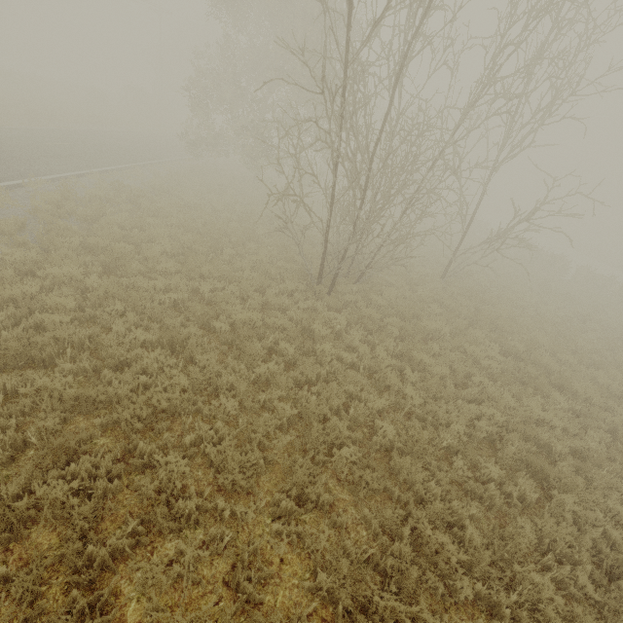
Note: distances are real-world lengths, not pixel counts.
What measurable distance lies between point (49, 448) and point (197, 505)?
7.81 ft

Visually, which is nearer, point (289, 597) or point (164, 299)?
point (289, 597)

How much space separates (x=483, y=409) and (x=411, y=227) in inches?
222

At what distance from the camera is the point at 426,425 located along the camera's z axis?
21.8 ft

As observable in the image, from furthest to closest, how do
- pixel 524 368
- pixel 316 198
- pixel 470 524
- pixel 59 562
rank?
pixel 316 198
pixel 524 368
pixel 470 524
pixel 59 562

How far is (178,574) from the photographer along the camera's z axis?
3705 mm

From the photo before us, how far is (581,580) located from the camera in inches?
185

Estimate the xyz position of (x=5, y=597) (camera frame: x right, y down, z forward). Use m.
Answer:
(-3.19, 2.98, 3.24)

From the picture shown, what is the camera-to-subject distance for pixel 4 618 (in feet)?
9.36

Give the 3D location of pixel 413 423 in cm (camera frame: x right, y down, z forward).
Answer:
(221, 244, 677)

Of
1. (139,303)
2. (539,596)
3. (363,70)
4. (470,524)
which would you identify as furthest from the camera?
(363,70)

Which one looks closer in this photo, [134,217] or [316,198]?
[134,217]

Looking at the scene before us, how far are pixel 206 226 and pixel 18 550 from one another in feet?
35.8

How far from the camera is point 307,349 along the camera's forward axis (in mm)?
7852

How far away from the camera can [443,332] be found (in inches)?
404

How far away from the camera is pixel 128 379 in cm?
560

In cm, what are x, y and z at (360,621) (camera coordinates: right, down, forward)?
(56, 356, 358)

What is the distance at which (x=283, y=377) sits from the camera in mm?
6254

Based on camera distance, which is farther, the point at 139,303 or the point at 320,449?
the point at 139,303

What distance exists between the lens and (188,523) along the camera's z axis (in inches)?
167
